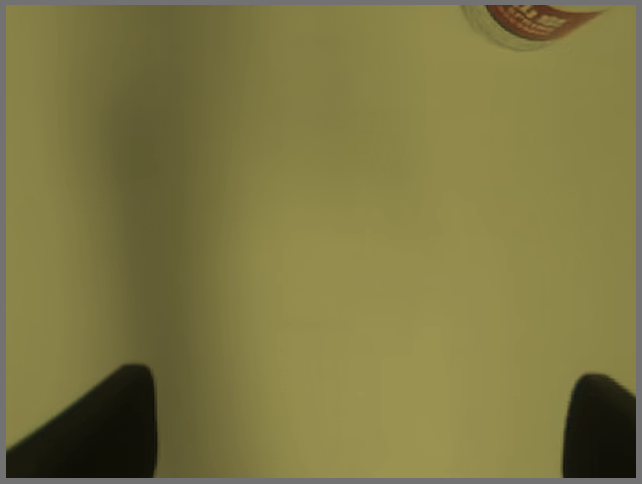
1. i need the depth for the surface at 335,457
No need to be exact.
0.36 metres
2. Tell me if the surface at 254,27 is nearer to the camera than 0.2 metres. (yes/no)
no
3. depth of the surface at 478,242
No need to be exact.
0.35 metres
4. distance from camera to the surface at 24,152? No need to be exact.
0.35 metres
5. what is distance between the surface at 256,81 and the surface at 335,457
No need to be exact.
0.21 metres
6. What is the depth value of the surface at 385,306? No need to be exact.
0.36 metres
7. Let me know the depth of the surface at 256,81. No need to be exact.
0.35 metres
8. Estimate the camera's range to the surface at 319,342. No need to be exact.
0.36 metres
